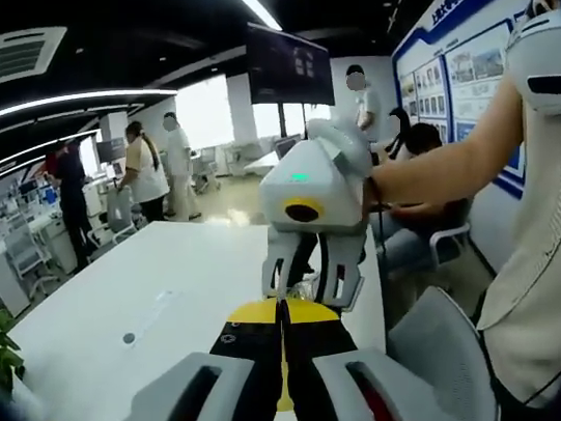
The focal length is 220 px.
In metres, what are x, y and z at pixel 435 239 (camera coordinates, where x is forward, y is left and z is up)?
(0.880, -0.758, -0.153)

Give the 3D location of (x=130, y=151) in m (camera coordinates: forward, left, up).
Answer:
(1.639, 1.401, 0.520)

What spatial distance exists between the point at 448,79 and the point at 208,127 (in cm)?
502.0

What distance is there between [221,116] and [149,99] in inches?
98.47

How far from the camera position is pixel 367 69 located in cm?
361.7

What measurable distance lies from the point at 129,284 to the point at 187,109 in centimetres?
548.3

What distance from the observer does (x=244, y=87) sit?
4.464 m

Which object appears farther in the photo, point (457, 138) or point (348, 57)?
point (348, 57)

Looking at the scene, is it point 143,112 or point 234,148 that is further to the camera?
point 143,112

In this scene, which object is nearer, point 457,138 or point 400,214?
point 400,214

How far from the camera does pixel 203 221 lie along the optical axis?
10.181ft

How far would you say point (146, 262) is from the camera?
758mm

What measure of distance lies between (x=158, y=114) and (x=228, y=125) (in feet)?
7.841

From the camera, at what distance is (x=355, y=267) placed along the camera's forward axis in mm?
167

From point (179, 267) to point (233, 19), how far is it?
11.057 feet

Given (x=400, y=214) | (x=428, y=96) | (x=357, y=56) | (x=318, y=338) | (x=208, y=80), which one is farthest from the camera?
(x=208, y=80)

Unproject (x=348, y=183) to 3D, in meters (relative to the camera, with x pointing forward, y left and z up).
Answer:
(0.143, -0.046, 0.018)

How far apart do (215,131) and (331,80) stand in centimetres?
449.6

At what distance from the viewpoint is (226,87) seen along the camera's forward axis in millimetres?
4530

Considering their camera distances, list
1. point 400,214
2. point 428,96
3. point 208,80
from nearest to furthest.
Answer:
point 400,214 → point 428,96 → point 208,80

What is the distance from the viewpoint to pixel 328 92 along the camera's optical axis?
1.056 m

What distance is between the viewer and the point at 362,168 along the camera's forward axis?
0.482 feet

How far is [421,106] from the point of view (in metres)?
2.479
